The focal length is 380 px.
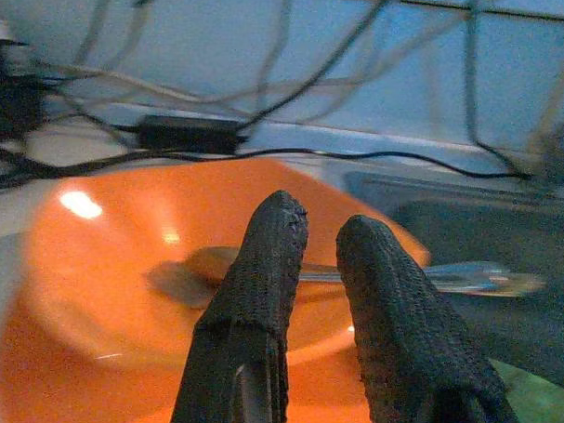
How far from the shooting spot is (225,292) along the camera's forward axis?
0.07 metres

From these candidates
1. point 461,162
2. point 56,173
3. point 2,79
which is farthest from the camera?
point 461,162

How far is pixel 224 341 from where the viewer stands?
0.06m

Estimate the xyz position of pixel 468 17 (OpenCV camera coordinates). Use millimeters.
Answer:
(217, -226, 434)

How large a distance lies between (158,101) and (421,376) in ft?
1.72

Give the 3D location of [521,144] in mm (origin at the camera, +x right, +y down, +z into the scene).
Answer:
(330, -92, 513)

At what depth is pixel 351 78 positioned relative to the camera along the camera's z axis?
19.04 inches

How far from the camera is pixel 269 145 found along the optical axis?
0.52 m

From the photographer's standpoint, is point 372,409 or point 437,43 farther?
point 437,43

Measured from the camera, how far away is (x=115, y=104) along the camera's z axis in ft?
1.69

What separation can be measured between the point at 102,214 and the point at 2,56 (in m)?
0.37

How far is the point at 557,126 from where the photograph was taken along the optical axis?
0.49m

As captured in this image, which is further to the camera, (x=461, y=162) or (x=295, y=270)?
(x=461, y=162)

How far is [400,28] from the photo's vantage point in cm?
44.5

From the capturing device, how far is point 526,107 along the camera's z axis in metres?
0.49

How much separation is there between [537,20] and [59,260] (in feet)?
1.77

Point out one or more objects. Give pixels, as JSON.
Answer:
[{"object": "spoon", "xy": [449, 275]}]

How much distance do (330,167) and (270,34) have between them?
7.11 inches
